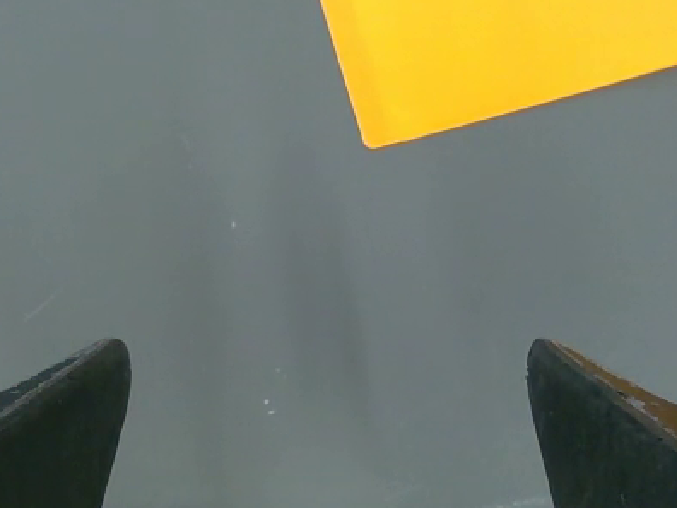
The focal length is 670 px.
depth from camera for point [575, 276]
0.312 meters from the camera.
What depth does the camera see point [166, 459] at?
Around 0.298 meters.
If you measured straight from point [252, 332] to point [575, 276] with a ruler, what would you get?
Roughly 0.152 meters.
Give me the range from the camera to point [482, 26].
Around 0.332 meters.
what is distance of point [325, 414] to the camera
Its depth is about 0.301 meters.
